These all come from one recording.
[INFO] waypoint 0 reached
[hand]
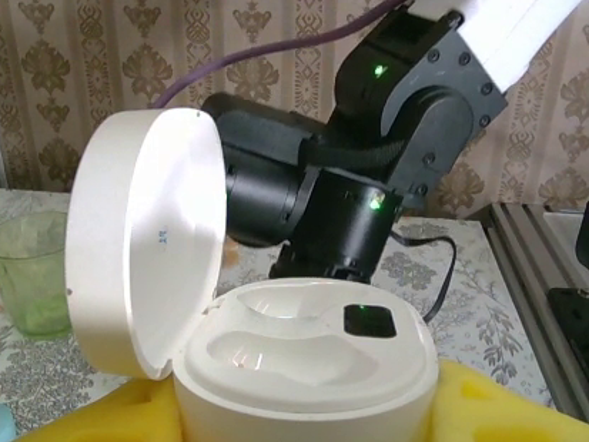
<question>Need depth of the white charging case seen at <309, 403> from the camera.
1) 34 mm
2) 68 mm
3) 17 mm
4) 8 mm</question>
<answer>2)</answer>
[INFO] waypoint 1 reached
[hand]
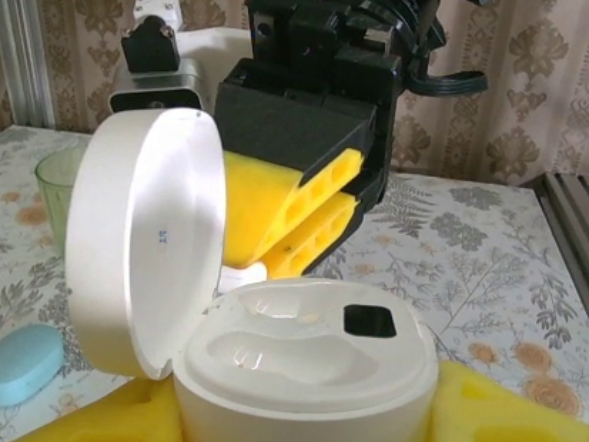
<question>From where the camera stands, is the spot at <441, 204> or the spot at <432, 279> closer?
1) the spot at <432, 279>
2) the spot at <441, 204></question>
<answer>1)</answer>
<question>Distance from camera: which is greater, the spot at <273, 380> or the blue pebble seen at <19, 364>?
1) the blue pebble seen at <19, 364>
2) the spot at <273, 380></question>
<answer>1)</answer>
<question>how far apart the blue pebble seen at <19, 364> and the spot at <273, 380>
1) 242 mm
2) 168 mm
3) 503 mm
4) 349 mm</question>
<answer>4)</answer>
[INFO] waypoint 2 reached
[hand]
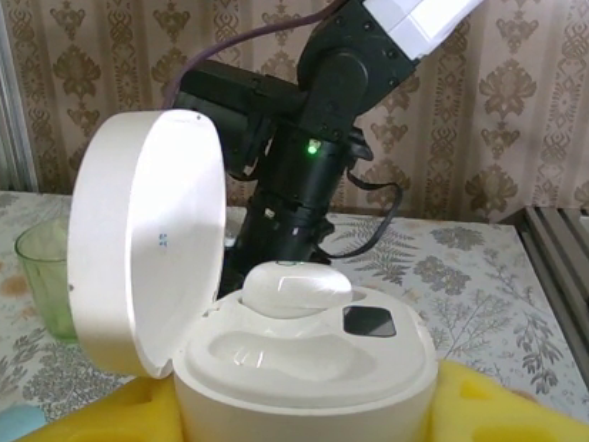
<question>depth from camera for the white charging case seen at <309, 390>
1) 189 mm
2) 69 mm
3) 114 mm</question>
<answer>2)</answer>
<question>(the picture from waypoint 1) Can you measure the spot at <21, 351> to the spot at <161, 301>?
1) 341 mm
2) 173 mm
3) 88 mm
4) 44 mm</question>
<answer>1)</answer>
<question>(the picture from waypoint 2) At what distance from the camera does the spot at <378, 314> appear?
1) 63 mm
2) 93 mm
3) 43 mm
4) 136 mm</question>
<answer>2)</answer>
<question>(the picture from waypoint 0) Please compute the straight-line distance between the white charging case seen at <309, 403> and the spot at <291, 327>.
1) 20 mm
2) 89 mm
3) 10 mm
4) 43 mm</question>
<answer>1)</answer>
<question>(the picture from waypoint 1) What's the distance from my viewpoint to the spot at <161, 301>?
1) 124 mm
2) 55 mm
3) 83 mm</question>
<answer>3)</answer>
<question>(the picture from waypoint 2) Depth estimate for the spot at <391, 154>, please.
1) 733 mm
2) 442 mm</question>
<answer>1)</answer>
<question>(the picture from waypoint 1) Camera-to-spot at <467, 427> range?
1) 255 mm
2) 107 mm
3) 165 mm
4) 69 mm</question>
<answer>4)</answer>
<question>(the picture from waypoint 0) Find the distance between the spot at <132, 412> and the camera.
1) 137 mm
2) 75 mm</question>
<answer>2)</answer>
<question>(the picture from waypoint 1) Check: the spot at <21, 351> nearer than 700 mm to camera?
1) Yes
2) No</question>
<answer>1)</answer>
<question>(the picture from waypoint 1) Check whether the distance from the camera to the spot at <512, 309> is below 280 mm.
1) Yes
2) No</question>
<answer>2)</answer>
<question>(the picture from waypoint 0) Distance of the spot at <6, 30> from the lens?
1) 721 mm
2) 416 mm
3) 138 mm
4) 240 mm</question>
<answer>1)</answer>
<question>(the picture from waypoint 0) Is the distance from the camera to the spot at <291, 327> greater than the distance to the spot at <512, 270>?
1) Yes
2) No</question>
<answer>2)</answer>
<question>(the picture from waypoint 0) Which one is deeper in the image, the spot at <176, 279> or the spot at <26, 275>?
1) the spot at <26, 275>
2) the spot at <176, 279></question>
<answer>1)</answer>
